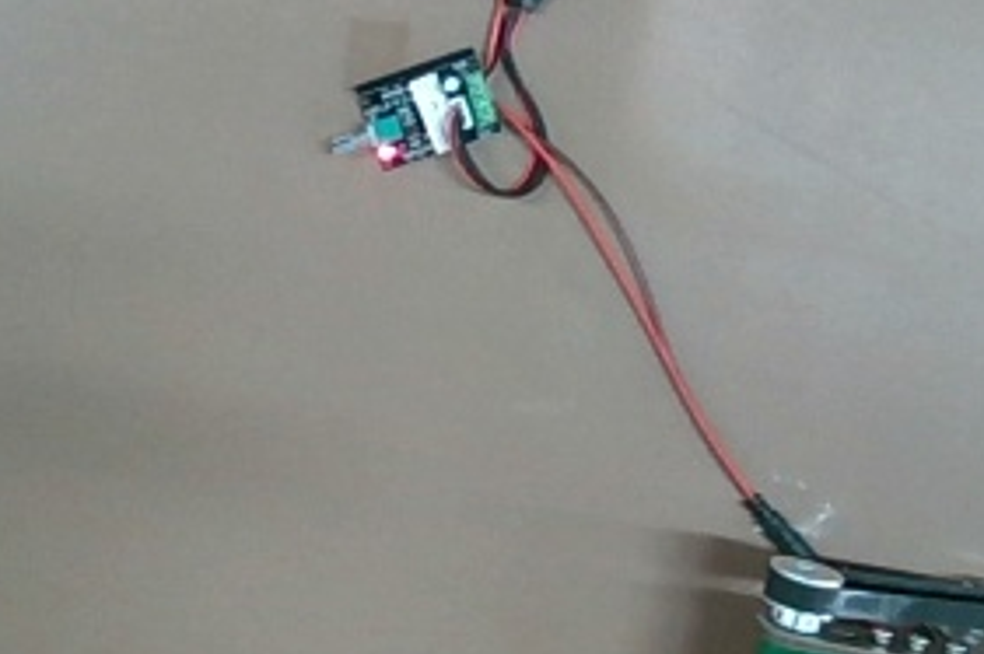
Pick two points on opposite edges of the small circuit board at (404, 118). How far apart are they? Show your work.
Actual span ≈ 6.2 cm
Endpoints: (339, 141), (488, 89)
Span in pixels = √((488 - 339)² + (141 - 89)²) = 158 px
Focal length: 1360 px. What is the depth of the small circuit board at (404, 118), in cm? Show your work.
Depth = focal length × actual span / span in pixels = 1360 × 6.2 / 158 = 53.4 cm
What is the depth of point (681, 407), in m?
0.551
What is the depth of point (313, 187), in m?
0.533
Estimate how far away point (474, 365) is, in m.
0.543
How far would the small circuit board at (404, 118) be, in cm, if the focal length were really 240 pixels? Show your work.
Depth = focal length × actual span / span in pixels = 240 × 6.2 / 158 = 9.4 cm
